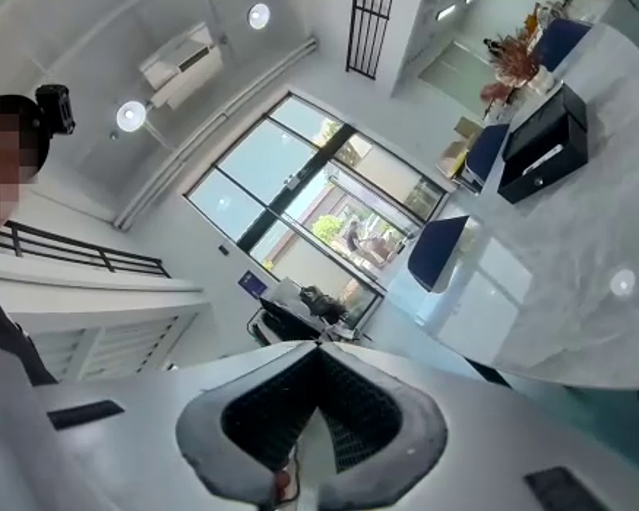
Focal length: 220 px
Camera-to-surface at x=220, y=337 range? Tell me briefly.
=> The camera is 3.68 m from the surface at x=220, y=337.
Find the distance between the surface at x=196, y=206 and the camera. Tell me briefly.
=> Around 4.03 m.
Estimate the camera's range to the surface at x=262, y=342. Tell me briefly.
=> Approximately 3.15 m.
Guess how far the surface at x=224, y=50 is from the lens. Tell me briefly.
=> Its depth is about 3.18 m.
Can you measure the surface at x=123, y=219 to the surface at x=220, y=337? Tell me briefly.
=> About 3.00 m apart.
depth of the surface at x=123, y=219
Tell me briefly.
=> Its depth is about 3.47 m.
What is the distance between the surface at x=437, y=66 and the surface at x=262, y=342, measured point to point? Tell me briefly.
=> About 6.61 m, straight-line.
